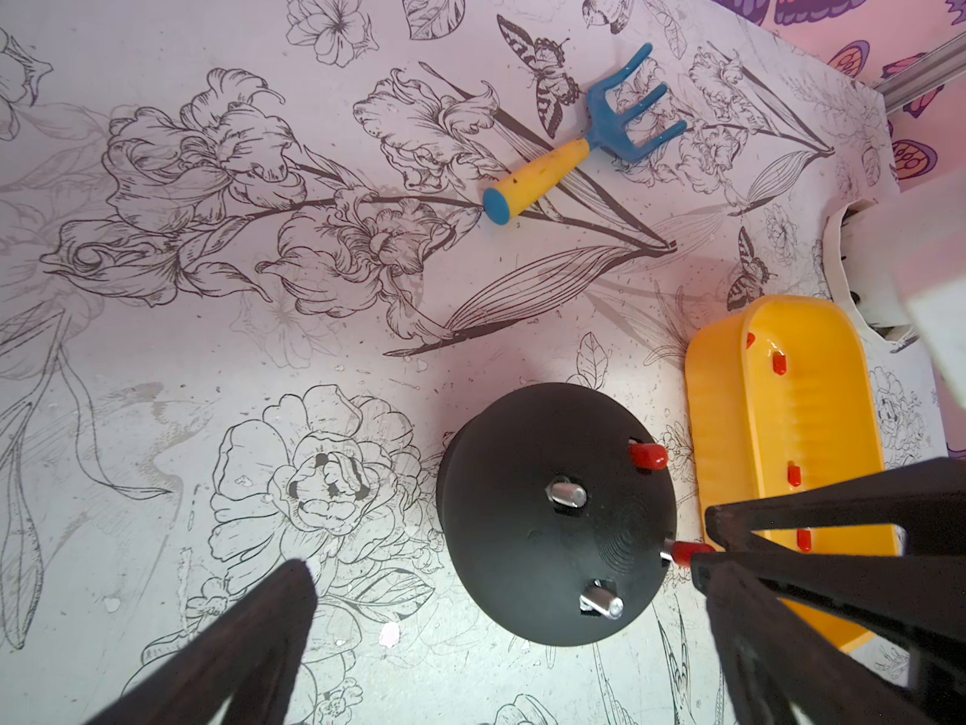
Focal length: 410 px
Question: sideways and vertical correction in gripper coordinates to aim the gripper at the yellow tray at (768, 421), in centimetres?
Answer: 24.5 centimetres to the right, 14.0 centimetres down

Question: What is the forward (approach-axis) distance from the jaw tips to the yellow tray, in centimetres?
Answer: 25.8 centimetres

